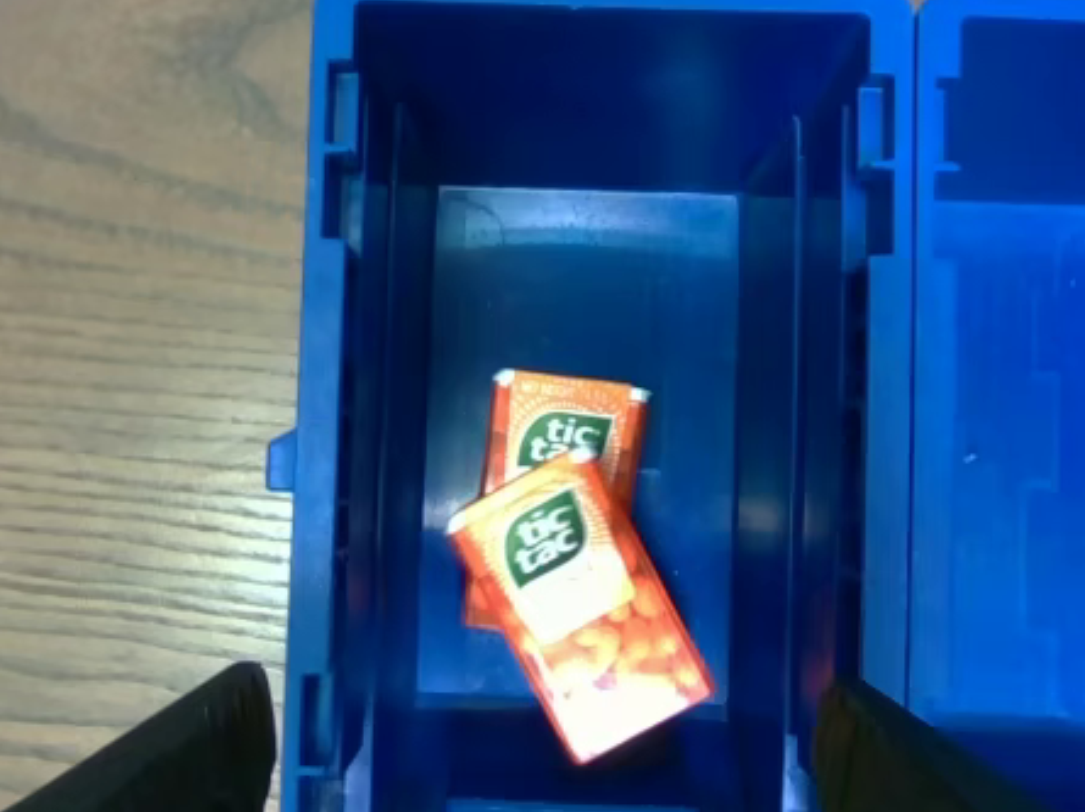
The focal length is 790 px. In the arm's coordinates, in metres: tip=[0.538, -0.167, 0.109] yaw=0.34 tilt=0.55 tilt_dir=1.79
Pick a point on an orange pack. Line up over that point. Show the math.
Orange pack: pixel (557, 562)
Spot straight below the gripper: (523, 624)
Gap right in the image ≈ 0.007 m
Gap up in the image ≈ 0.013 m
Image right, in the arm's axes = (cos(yaw), sin(yaw)) = (cos(0.34), sin(0.34)) = (0.943, 0.333)
Image up, in the arm's axes = (-sin(yaw), cos(yaw)) = (-0.333, 0.943)
Move = gap right · image right + gap up · image up = 0.007 · (0.943, 0.333) + 0.013 · (-0.333, 0.943) = (0.002, 0.015) m
Target = tip + move = (0.538, -0.167) + (0.002, 0.015) = (0.540, -0.152) m
Distance to move = √(0.002² + 0.015²) = 0.015 m
Already lined up (within 0.02 m)? 0.015 < 0.02, so yes
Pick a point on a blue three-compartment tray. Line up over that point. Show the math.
Blue three-compartment tray: pixel (930, 232)
Spot straight below the gripper: (523, 624)
Gap right in the image ≈ 0.064 m
Gap up in the image ≈ 0.071 m
Image right, in the arm's axes = (cos(yaw), sin(yaw)) = (cos(0.34), sin(0.34)) = (0.943, 0.333)
Image up, in the arm's axes = (-sin(yaw), cos(yaw)) = (-0.333, 0.943)
Move = gap right · image right + gap up · image up = 0.064 · (0.943, 0.333) + 0.071 · (-0.333, 0.943) = (0.037, 0.088) m
Target = tip + move = (0.538, -0.167) + (0.037, 0.088) = (0.575, -0.079) m
Distance to move = √(0.037² + 0.088²) = 0.095 m
Already lined up (within 0.02 m)? 0.095 ≥ 0.02, so no
